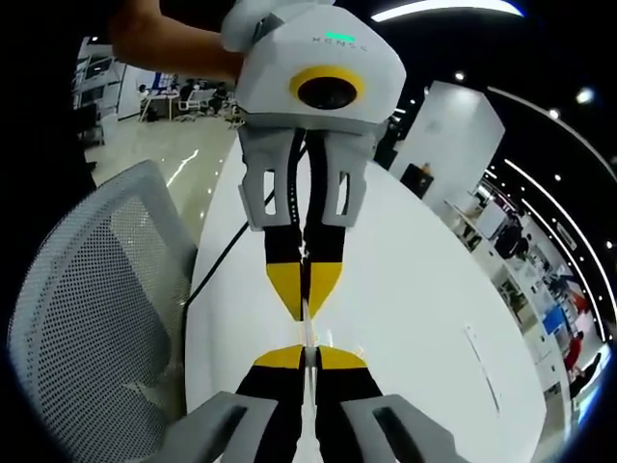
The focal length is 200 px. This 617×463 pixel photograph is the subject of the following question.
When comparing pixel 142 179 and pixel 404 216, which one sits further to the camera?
pixel 404 216

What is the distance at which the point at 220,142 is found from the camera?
3.060m

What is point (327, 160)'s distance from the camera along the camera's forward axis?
0.374 feet

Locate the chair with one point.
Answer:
(87,289)

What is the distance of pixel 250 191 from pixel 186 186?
7.368 feet

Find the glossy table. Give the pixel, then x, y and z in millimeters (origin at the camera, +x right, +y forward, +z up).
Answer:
(415,289), at (248, 423, -100)

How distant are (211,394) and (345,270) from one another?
309 mm

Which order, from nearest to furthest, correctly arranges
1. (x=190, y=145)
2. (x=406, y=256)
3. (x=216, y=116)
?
(x=406, y=256)
(x=190, y=145)
(x=216, y=116)

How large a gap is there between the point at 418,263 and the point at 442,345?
0.866ft

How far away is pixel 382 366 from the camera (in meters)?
0.251

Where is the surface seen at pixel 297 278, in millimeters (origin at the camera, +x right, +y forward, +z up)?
(-7, 134, -21)

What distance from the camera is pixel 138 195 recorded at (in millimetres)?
181

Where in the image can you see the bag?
[306, 333]

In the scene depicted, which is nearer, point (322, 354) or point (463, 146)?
point (322, 354)

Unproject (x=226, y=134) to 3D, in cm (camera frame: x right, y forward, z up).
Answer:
(-167.1, 343.4, 227.6)

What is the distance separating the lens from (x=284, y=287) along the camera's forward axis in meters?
0.135

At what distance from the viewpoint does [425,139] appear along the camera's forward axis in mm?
2090

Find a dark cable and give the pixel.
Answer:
[218, 261]

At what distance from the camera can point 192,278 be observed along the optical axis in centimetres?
25.1

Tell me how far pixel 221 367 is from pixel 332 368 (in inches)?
6.58

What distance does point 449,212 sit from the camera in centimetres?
222.7
